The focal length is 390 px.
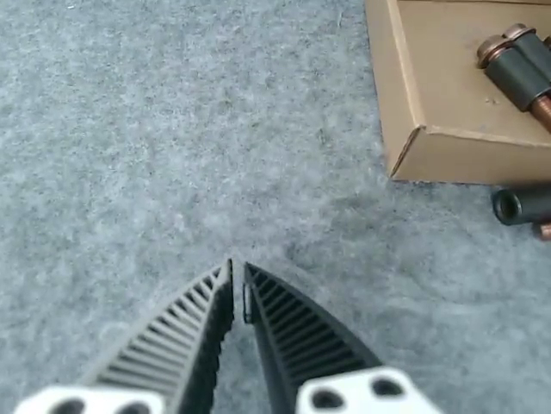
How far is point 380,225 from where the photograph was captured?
197mm

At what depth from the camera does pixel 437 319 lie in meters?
0.176

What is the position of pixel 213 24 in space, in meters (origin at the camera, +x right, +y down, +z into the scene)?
(-0.043, -0.125, 0.265)

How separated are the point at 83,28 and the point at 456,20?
0.829ft

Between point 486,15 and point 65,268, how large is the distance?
1.004ft

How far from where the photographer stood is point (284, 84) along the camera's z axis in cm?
24.1

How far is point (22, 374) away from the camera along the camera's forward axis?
0.541 ft

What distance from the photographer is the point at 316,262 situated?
0.188 metres

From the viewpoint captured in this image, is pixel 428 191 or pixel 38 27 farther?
pixel 38 27

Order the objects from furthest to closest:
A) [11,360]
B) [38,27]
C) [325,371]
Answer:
[38,27] → [11,360] → [325,371]

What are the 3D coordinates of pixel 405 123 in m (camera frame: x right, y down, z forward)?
(0.061, -0.039, 0.182)

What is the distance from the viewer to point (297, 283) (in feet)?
0.601

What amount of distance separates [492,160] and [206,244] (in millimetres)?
144

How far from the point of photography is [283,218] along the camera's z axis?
0.198 metres

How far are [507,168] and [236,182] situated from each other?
0.136 m

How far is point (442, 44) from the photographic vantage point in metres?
0.255

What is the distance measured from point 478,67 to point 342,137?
104 mm

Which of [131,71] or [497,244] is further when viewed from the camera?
[131,71]

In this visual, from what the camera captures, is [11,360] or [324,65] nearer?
[11,360]

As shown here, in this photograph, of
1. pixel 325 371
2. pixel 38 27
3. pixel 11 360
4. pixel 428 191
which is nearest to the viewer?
pixel 325 371

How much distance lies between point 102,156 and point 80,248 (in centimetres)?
5.4

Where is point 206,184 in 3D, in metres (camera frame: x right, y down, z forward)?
(-0.037, -0.013, 0.207)

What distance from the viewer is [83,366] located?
0.167 meters
